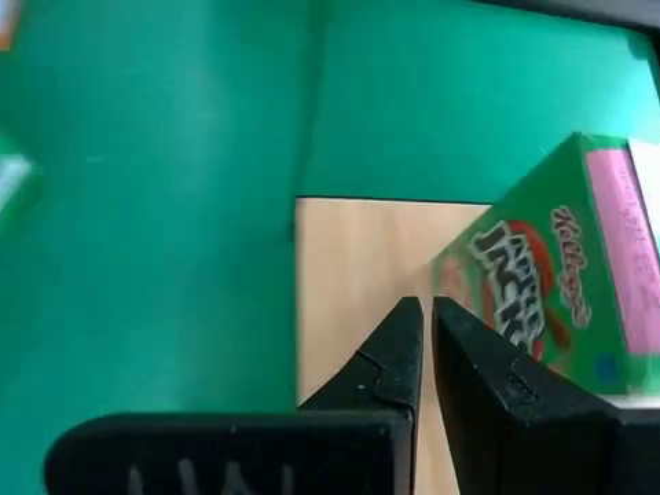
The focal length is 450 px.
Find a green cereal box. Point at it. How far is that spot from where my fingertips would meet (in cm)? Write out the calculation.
Where the fingertips would meet: at (435, 324), depth ≈ 10.9 cm
Green cereal box: at (585, 267), depth ≈ 11.9 cm
Ahead = object depth - fingertip depth = 11.9 - 10.9 = 1.0 cm
Right of the fingertips ≈ 4.1 cm
Down from the fingertips ≈ -1.3 cm
Total distance = √(ahead² + right² + down²) = √(1.0² + 4.1² + (-1.3)²) = 4.4 cm
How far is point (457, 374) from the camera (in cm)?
8.2
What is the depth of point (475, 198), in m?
0.305
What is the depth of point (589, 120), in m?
0.361
